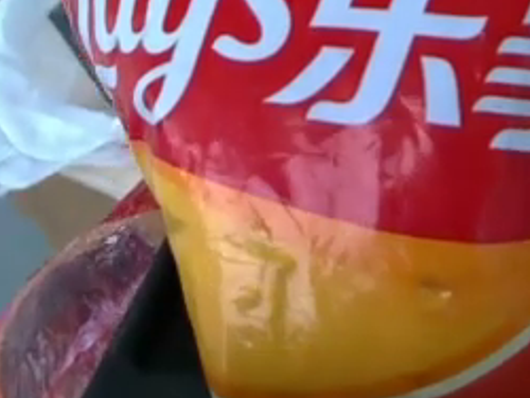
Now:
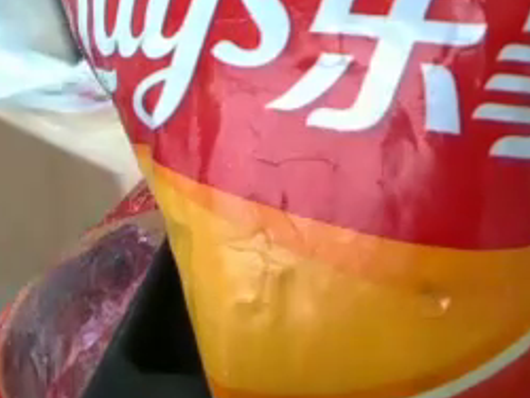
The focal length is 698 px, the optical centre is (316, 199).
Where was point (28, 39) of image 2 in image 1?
[64, 94]
